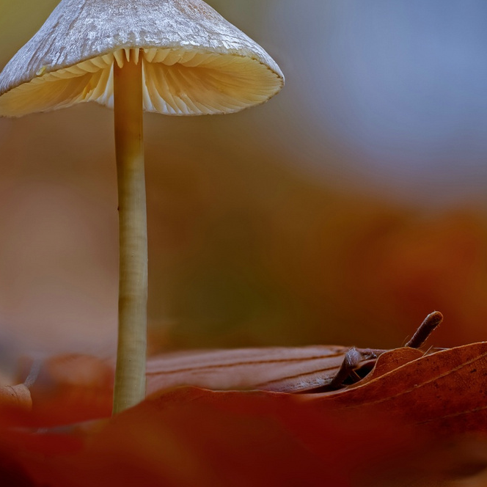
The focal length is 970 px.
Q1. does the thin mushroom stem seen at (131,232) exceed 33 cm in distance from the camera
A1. no

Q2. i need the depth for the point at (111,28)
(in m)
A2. around 0.136 m

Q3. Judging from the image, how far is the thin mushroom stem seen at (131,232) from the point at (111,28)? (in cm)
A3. around 3.1 cm

